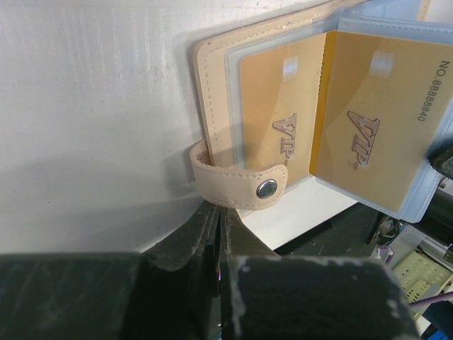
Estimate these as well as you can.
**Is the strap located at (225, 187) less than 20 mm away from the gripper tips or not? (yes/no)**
No

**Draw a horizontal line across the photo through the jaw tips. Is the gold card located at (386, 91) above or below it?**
Above

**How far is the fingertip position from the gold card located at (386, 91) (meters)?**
Roughly 0.096 m

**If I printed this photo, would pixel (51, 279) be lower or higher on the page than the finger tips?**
Lower

